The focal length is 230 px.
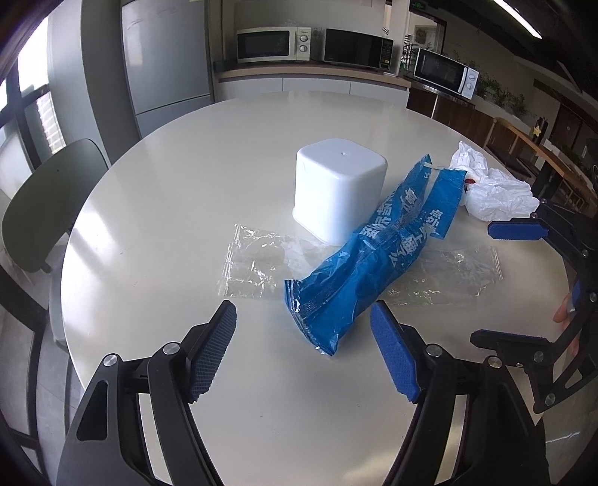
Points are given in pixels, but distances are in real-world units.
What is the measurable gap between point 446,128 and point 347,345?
553 mm

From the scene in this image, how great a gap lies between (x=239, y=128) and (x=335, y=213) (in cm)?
26.6

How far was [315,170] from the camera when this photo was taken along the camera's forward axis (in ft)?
0.456

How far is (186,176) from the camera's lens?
0.750ft

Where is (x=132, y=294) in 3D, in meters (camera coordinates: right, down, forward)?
(-0.122, 0.035, 0.131)

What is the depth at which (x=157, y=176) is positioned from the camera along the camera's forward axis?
232mm

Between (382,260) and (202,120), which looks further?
(202,120)

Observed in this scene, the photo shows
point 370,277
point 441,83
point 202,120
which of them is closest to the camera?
point 370,277

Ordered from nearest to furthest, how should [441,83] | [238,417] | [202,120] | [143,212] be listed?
[238,417] → [143,212] → [202,120] → [441,83]

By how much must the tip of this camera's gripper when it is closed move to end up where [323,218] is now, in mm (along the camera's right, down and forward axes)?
(15, -54, 26)

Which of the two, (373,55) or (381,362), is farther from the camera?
(373,55)

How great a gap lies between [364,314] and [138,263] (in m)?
0.170

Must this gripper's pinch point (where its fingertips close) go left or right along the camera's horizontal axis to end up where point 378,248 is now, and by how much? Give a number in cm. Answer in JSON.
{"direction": "right", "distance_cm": 4.6}

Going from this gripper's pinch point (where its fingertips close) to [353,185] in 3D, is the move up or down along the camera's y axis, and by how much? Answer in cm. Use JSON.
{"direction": "up", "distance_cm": 7.1}

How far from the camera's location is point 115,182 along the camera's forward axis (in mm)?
231

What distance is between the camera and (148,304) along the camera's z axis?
128 mm

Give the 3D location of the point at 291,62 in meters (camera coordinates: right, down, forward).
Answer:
(-0.061, -1.091, 1.051)

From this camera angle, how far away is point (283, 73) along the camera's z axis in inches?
40.79

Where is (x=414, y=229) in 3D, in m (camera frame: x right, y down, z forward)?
(0.079, -0.012, 0.147)

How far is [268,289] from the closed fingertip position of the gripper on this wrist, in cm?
2.4

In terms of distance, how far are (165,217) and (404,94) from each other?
1443 millimetres

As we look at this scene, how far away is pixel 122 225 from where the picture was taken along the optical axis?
0.581ft

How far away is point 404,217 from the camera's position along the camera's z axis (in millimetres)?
152

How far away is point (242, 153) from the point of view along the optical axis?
10.21 inches

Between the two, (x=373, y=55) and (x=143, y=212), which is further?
(x=373, y=55)

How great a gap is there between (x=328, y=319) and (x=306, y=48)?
4.762ft

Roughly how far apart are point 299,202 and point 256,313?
3.33 inches
